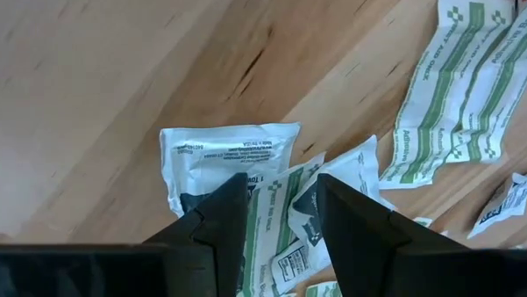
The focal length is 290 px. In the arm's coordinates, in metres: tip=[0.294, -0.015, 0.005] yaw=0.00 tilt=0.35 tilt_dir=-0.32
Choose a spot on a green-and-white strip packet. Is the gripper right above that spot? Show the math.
Green-and-white strip packet: pixel (475, 16)
Spot straight below the gripper: (278, 184)
Gap right in the picture ≈ 0.076 m
Gap up in the picture ≈ 0.061 m
Picture right, in the arm's axes = (cos(yaw), sin(yaw)) = (cos(0.00), sin(0.00)) = (1.000, 0.000)
Picture up, in the arm's axes = (-sin(yaw), cos(yaw)) = (0.000, 1.000)
Move = gap right × picture right + gap up × picture up = 0.076 × (1.000, 0.000) + 0.061 × (0.000, 1.000) = (0.076, 0.061) m
Goal = tip + move = (0.294, -0.015) + (0.076, 0.061) = (0.370, 0.046) m
Distance to move = √(0.076² + 0.061²) = 0.097 m
Lined up (within 0.02 m)? 0.097 ≥ 0.02, so no
